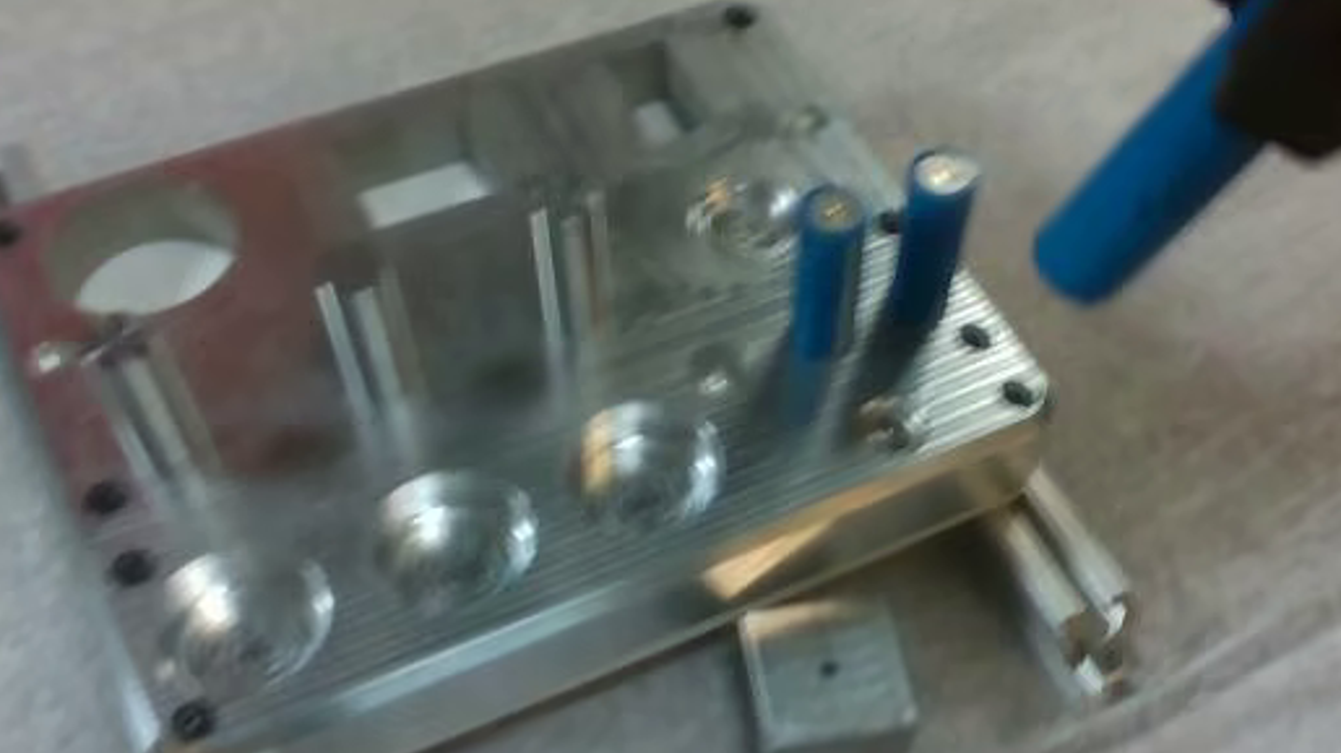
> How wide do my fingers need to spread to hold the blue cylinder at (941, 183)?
1.7 centimetres
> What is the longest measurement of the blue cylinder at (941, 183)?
5.2 centimetres
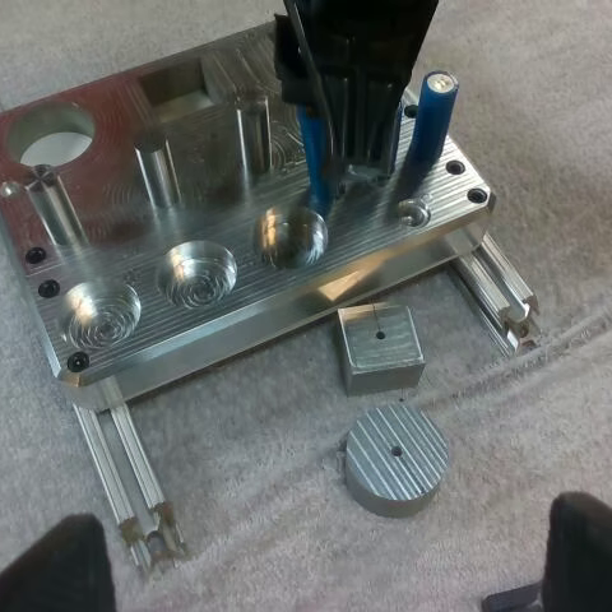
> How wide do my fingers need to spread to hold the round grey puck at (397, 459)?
5.0 centimetres
